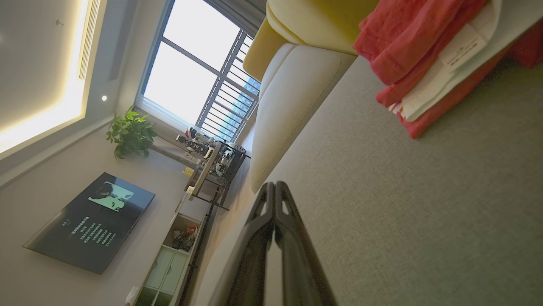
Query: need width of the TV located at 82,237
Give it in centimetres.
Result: 74.8 centimetres.
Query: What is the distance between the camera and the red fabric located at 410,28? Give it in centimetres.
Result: 16.1 centimetres.
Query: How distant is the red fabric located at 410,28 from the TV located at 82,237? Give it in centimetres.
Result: 293.0 centimetres.
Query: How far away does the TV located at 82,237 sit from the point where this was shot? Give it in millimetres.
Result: 2083 millimetres.
